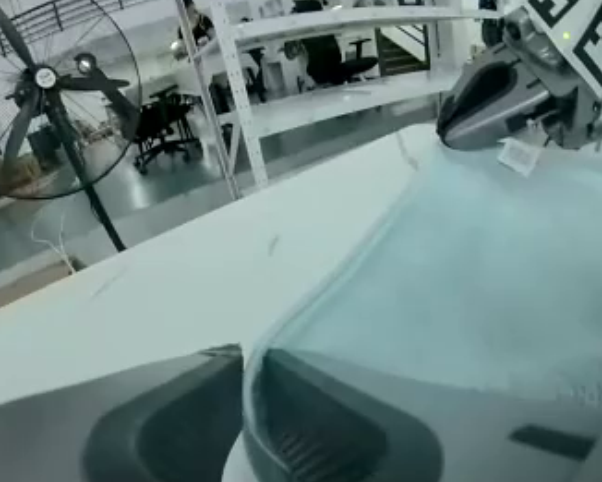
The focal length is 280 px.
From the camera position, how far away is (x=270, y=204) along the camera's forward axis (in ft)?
0.883

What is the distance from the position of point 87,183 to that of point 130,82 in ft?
1.419

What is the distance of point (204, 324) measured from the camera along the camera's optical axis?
156 mm

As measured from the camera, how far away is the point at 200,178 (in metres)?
1.702

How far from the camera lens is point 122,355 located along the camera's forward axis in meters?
0.139

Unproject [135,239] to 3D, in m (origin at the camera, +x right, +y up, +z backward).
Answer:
(-0.969, -0.001, -1.464)

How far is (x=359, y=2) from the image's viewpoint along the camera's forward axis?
1294mm

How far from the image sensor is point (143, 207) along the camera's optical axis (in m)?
1.476

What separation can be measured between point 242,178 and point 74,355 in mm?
1623

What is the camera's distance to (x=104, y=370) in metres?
0.130

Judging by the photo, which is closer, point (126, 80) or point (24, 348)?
point (24, 348)

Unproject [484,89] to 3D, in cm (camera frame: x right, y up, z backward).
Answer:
(18.6, 14.3, -23.5)

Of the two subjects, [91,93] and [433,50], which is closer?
[91,93]

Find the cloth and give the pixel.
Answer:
(551, 289)

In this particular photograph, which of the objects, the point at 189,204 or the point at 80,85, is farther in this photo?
the point at 189,204

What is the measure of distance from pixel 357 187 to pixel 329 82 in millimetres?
2645

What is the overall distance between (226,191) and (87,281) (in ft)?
4.948

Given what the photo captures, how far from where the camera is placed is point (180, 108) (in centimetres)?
206.2
